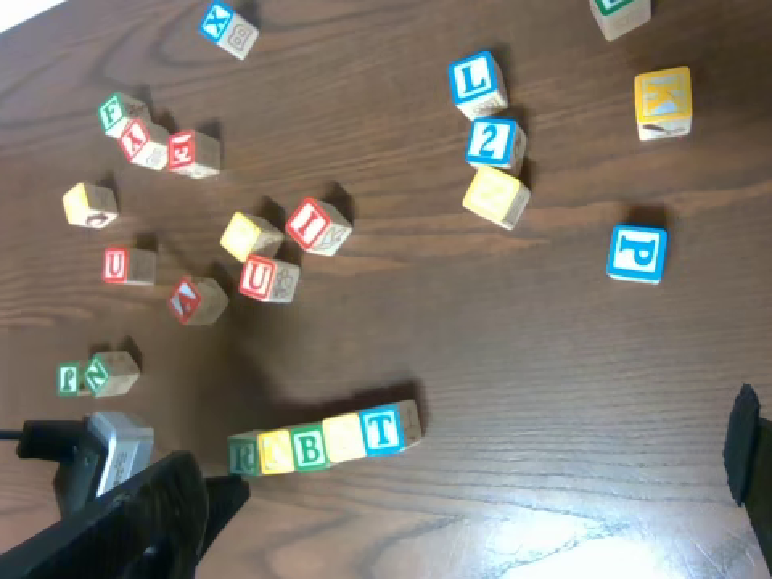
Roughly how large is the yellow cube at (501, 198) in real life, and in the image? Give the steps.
Actual size ≈ 3.8 cm
Edge pixels: (471, 183), (523, 209)
Size in pixels = √((523 - 471)² + (209 - 183)²) = 58 px
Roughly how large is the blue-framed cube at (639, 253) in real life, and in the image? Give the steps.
Actual size ≈ 3.0 cm
Edge pixels: (611, 250), (665, 257)
Size in pixels = √((665 - 611)² + (257 - 250)²) = 54 px
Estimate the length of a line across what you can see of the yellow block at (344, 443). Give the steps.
Actual size ≈ 3.0 cm
Edge pixels: (339, 417), (348, 459)
Size in pixels = √((348 - 339)² + (459 - 417)²) = 43 px
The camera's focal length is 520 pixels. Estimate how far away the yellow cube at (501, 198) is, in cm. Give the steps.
Distance from the camera = focal length · actual size / size in pixels = 520 · 3.8 / 58 = 34.1 cm
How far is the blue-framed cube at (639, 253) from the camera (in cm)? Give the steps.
Distance from the camera = focal length · actual size / size in pixels = 520 · 3.0 / 54 = 28.9 cm
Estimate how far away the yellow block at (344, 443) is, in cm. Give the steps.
Distance from the camera = focal length · actual size / size in pixels = 520 · 3.0 / 43 = 36.3 cm
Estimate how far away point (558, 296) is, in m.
0.34
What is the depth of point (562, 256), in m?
0.34
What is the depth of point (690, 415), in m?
0.31
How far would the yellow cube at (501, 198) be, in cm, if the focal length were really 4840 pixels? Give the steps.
Distance from the camera = focal length · actual size / size in pixels = 4840 · 3.8 / 58 = 317.1 cm
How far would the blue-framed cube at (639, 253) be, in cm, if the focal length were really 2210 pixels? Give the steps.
Distance from the camera = focal length · actual size / size in pixels = 2210 · 3.0 / 54 = 122.8 cm
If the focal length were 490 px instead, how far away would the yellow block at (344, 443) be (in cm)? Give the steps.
Distance from the camera = focal length · actual size / size in pixels = 490 · 3.0 / 43 = 34.2 cm
